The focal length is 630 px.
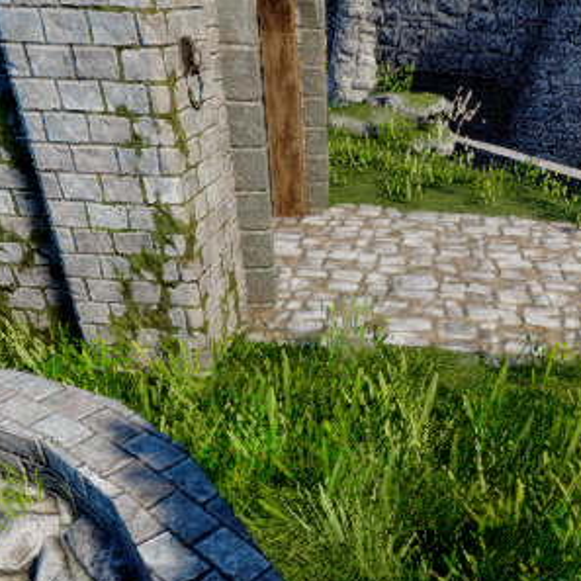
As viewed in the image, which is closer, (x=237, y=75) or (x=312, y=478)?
(x=312, y=478)

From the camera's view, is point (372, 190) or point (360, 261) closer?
point (360, 261)

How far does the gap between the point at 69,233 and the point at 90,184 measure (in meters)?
0.42

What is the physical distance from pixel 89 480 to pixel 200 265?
87.0 inches

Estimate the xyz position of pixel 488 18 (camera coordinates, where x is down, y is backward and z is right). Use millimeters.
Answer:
(-9101, -23092, 6988)

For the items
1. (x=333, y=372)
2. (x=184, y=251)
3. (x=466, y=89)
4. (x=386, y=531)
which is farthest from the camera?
(x=466, y=89)

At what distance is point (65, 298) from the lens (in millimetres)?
5412

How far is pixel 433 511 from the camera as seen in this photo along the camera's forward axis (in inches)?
137

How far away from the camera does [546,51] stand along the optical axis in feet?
71.0

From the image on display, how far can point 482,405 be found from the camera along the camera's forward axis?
4.40 m

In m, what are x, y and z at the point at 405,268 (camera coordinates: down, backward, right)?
(-0.21, -7.33, 1.37)

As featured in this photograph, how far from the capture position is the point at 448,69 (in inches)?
968

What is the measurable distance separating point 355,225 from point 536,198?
3.54 meters

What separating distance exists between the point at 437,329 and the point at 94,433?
3.42 metres

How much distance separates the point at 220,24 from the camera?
5559mm

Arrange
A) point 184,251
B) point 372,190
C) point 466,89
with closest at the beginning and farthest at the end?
point 184,251 → point 372,190 → point 466,89

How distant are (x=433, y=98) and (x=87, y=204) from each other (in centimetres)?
1157

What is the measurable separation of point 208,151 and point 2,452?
263cm

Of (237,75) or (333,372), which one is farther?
(237,75)

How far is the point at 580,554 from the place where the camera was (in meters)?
2.83

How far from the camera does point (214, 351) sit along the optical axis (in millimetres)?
5292

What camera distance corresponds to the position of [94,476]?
3.12m

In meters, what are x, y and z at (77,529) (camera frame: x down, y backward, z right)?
(1.27, -3.32, -1.11)
